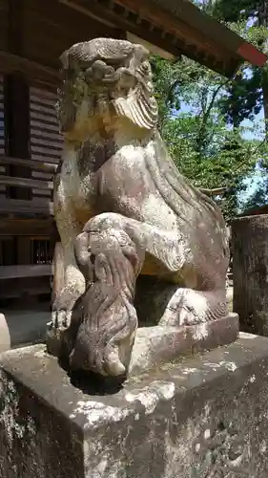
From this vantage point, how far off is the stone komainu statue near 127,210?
5.4 feet, roughly.
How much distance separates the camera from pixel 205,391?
Roughly 5.3 feet from the viewpoint.
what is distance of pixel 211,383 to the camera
That's 5.3 feet.
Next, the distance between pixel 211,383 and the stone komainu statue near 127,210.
approx 1.6 feet
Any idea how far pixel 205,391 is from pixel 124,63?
approx 2.8 feet
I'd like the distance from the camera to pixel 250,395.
Pixel 250,395 sits about 5.8 feet away.
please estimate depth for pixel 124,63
Close to 5.3 feet.
